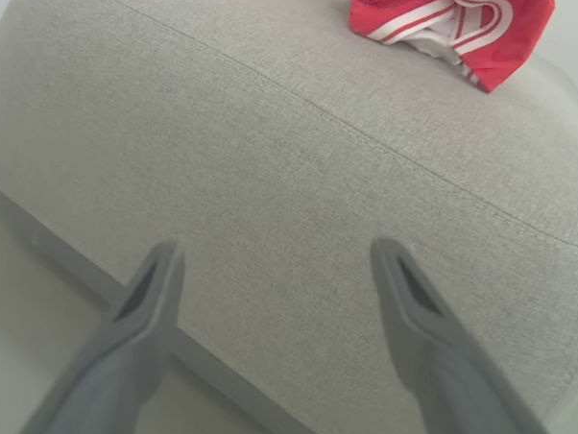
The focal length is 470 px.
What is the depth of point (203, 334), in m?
0.381
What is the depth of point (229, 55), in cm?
32.9
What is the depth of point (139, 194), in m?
0.364
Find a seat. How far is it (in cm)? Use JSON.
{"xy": [248, 122], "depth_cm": 31.4}
